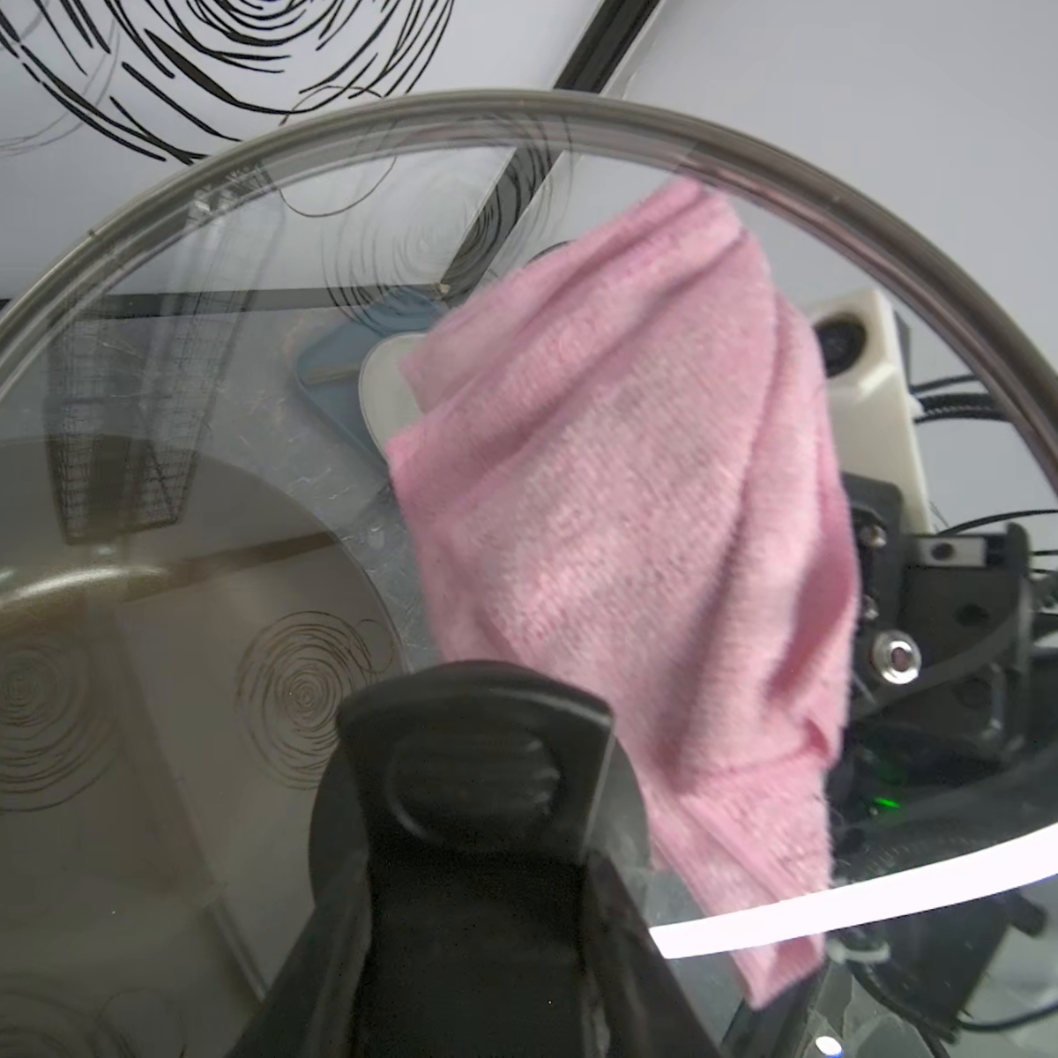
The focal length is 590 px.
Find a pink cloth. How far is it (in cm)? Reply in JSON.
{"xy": [616, 460], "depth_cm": 14.3}
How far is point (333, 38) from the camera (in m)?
0.429
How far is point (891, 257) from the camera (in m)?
0.141
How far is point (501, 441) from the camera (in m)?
0.155
